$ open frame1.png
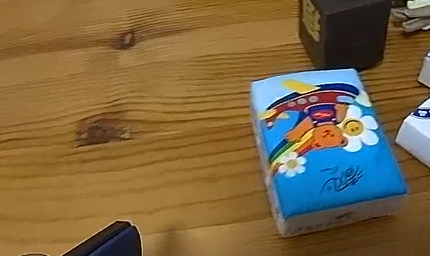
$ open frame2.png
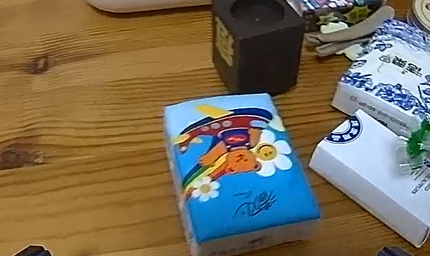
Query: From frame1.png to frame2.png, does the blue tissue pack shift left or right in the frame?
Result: left
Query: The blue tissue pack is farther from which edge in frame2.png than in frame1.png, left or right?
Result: right
